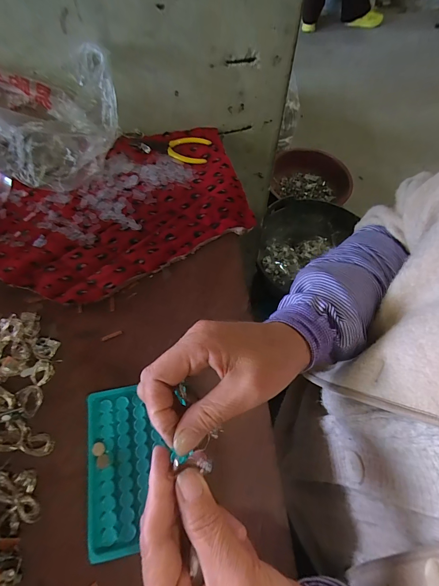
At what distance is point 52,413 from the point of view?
0.305 meters

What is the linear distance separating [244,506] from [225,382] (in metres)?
0.137

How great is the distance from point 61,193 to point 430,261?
443 millimetres

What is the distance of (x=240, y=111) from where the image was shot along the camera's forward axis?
0.488 meters

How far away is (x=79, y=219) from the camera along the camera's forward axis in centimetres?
40.9

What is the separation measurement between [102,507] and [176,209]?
1.107ft

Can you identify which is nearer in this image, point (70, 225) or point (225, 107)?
point (70, 225)

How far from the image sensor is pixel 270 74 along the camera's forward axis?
1.465 ft

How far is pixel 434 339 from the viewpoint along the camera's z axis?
0.683 feet

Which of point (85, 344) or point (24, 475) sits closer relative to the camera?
point (24, 475)

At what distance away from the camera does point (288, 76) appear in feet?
1.507

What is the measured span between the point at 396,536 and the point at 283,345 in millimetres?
179

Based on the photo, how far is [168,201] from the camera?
1.397 ft

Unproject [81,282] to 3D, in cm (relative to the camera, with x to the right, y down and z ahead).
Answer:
(-16.2, -1.3, 36.2)

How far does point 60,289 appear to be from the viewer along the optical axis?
358 millimetres

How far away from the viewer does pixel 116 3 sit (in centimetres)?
35.6

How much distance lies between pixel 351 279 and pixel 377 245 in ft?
0.214

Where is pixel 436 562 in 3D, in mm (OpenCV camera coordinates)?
(130, 161, 185)

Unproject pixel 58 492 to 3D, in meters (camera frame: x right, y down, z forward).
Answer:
(-0.144, 0.178, 0.276)

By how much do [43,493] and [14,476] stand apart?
3.0cm

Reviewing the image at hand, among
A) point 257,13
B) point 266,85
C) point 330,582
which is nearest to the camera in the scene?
point 330,582

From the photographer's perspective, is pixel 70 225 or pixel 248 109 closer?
pixel 70 225

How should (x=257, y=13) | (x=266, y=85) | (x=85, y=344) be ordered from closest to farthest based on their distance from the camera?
(x=85, y=344) < (x=257, y=13) < (x=266, y=85)
